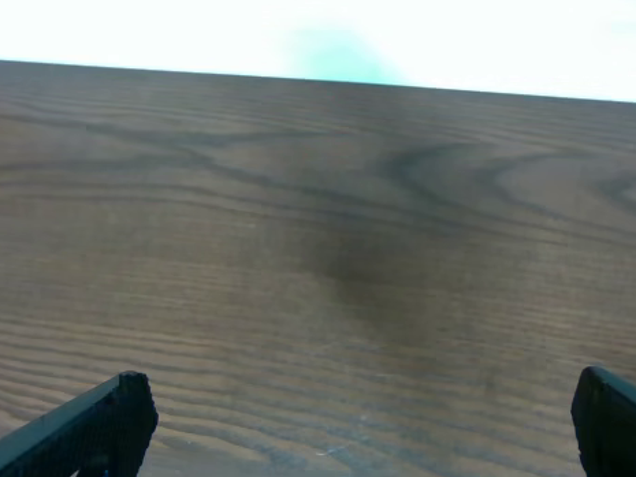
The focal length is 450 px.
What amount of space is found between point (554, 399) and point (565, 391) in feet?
0.04

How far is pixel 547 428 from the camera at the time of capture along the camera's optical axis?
12.13 inches

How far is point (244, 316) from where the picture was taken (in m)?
0.37

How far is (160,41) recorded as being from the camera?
17.88 inches

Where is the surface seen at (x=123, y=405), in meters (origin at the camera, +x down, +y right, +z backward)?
(0.032, -0.037, -0.088)

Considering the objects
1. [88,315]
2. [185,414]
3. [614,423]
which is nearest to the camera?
[614,423]

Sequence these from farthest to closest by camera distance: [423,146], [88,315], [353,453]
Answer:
1. [423,146]
2. [88,315]
3. [353,453]

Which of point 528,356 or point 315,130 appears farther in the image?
point 315,130

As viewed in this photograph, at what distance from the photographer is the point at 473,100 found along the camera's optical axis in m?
0.43

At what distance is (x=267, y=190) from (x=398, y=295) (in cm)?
15.4

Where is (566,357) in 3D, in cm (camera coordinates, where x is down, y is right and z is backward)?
(9.1, 19.1, -32.6)

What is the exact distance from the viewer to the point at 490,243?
1.213ft

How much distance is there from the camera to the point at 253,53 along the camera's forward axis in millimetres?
446

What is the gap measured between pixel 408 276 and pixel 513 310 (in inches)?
3.47

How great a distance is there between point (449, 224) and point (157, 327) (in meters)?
0.26

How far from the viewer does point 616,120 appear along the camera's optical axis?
40.6cm

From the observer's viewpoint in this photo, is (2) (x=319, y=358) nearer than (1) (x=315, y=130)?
Yes

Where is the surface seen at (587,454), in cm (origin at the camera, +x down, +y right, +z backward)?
(4.4, 5.5, -8.6)

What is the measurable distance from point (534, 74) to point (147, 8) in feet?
1.20

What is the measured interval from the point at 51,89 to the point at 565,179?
1.748 feet

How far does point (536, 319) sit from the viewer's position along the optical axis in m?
0.34

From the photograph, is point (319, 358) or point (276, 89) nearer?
point (319, 358)

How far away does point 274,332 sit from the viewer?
36.0cm
